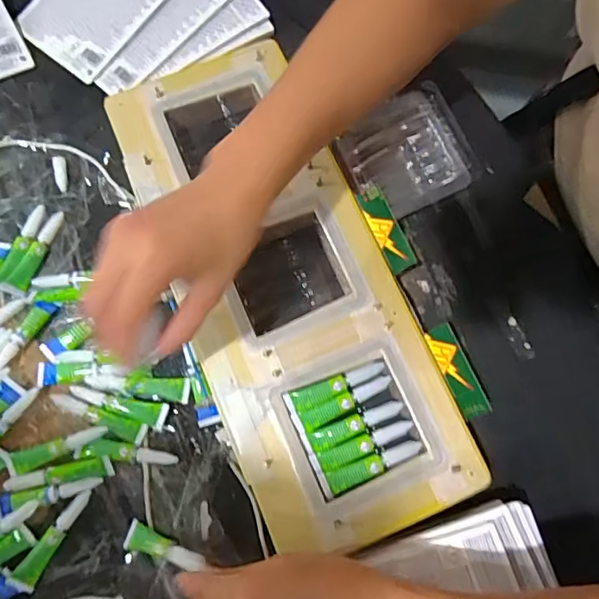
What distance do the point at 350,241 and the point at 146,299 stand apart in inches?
8.14

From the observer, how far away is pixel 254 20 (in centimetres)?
50.8

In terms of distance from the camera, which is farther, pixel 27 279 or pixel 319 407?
pixel 27 279

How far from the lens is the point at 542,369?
0.433 metres

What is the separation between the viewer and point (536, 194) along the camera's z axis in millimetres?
485

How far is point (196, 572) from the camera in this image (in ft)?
1.138

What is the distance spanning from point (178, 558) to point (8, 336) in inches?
8.84

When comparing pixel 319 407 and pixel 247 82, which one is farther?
pixel 247 82

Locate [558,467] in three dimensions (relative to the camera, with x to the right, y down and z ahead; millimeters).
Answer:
(212, 138, 419)

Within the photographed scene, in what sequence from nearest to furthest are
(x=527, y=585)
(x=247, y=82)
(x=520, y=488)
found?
(x=527, y=585) → (x=520, y=488) → (x=247, y=82)

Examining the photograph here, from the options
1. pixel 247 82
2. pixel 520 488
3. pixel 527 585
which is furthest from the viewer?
pixel 247 82

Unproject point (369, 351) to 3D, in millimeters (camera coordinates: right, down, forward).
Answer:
(56, 41, 404)

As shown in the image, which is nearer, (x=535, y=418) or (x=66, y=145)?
(x=535, y=418)

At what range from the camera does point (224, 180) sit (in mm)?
297

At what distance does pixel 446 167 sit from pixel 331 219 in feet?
0.413

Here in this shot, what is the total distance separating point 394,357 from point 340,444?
0.080 meters

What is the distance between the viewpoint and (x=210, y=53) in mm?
501

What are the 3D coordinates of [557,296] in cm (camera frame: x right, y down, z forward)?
(23.6, -0.3, 46.7)

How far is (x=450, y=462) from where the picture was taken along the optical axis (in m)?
0.384

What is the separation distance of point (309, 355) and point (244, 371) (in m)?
0.052

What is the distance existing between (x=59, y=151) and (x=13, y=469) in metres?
0.285

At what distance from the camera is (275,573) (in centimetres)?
31.1

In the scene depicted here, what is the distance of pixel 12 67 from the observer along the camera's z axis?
505 mm
